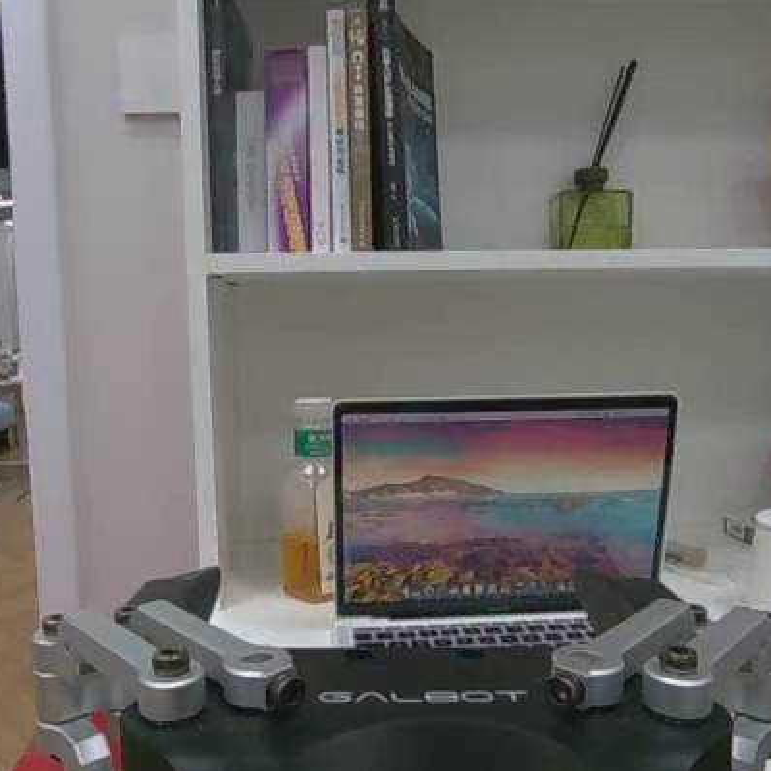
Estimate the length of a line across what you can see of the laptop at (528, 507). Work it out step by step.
True size ≈ 28.4 cm
Edge pixels: (336, 510), (666, 505)
Size in pixels = √((666 - 336)² + (510 - 505)²) = 330 px
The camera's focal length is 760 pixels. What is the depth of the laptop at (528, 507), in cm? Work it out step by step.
Distance = focal length · true size / size in pixels = 760 · 28.4 / 330 = 65.4 cm
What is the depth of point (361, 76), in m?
0.707
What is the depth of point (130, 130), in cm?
89.0
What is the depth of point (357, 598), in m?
0.658
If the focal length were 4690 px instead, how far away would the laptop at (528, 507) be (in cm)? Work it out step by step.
Distance = focal length · true size / size in pixels = 4690 · 28.4 / 330 = 403.6 cm
